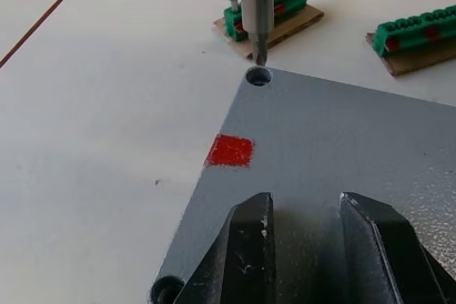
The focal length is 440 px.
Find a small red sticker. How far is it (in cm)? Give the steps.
Position in the image: (231, 151)
Edge pixels: (210, 150), (252, 150)
Size in the image = 252 - 210 = 42 px
Real size ~ 1.1 cm
Distance = focal length * real size / size in the image = 440 * 1.1 / 42 = 11.5 cm
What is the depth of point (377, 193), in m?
0.106
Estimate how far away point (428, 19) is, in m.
0.206
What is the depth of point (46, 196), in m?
0.170
